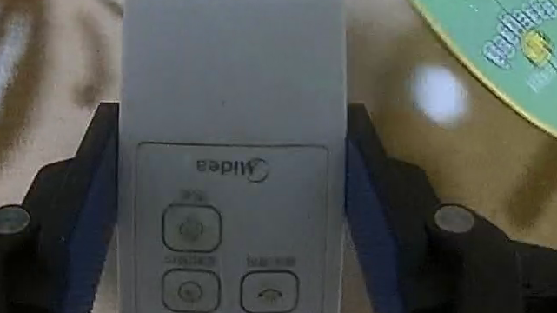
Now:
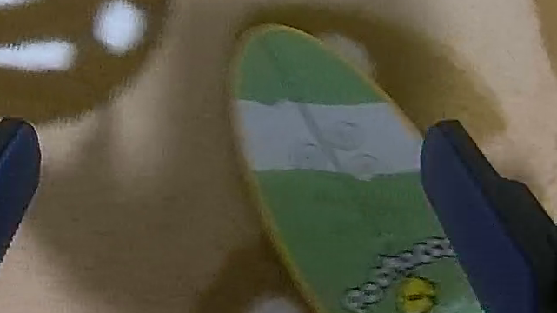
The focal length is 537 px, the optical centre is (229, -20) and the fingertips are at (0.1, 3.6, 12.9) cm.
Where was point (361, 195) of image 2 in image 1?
out of view
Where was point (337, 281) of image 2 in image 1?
[478, 40]
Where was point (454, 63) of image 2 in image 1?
out of view
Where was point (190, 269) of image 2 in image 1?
[368, 56]
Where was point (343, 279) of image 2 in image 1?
[482, 38]
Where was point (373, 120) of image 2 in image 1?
out of view
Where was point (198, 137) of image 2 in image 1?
out of view
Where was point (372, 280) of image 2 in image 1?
[503, 37]
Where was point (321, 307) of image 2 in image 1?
[471, 63]
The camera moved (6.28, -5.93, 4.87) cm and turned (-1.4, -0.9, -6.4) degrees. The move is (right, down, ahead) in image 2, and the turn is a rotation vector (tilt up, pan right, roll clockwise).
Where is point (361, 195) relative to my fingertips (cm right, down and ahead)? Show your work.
Match in image 1: out of view, so can't triangulate
Estimated depth: about 14.8 cm
Right of the camera: about 4.0 cm
Down from the camera: about 6.4 cm
From the fingertips = (right, down, depth) - fingertips = (4.0, 6.4, 14.8) - (0.1, 3.6, 12.9) = (3.9, 2.8, 1.9) cm
Would closing now pinch that exact spot? no
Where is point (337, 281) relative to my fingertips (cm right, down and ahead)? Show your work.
Match in image 1: (478, 40)
Lens distortion: too large to triangulate
Estimated depth: about 13.8 cm
Right of the camera: about 3.2 cm
Down from the camera: about 8.8 cm
From the fingertips = (right, down, depth) - fingertips = (3.2, 8.8, 13.8) - (0.1, 3.6, 12.9) = (3.1, 5.2, 0.9) cm
Would closing now pinch that exact spot? no
